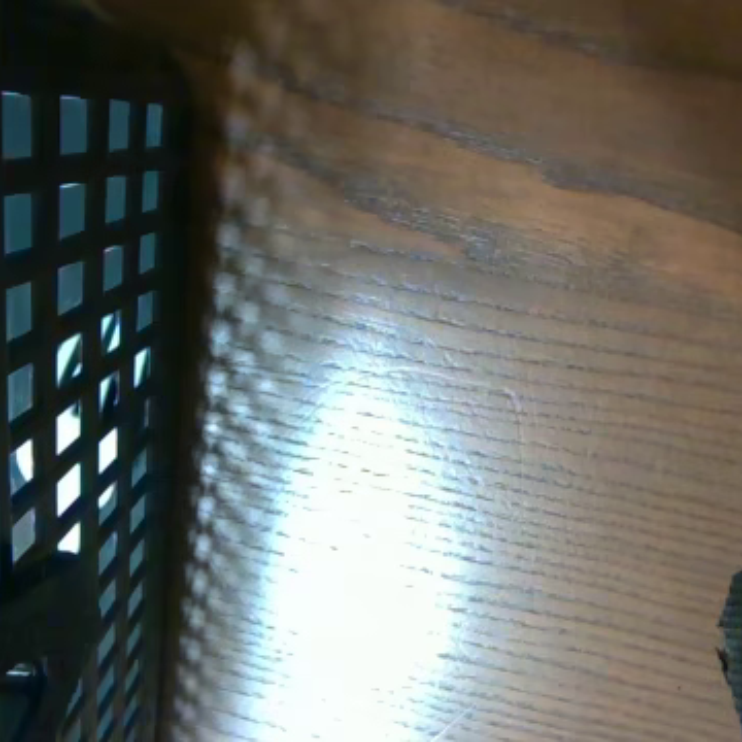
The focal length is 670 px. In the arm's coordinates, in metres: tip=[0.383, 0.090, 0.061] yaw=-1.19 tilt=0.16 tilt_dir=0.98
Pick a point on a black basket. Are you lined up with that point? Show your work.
Black basket: pixel (42, 99)
Spot straight below the gripper: (432, 425)
Offset right in the picture ≈ -0.056 m
Offset up in the picture ≈ 0.070 m
Picture right, in the arm's axes = (cos(yaw), sin(yaw)) = (cos(-1.19), sin(-1.19)) = (0.372, -0.928)
Picture up, in the arm's axes = (-sin(yaw), cos(yaw)) = (0.928, 0.372)
Move = offset right × picture right + offset up × picture up = -0.056 × (0.372, -0.928) + 0.070 × (0.928, 0.372) = (0.044, 0.078) m
Goal = tip + move = (0.383, 0.090) + (0.044, 0.078) = (0.427, 0.168) m
Distance to move = √(0.044² + 0.078²) = 0.090 m
Lined up (within 0.02 m)? 0.090 ≥ 0.02, so no
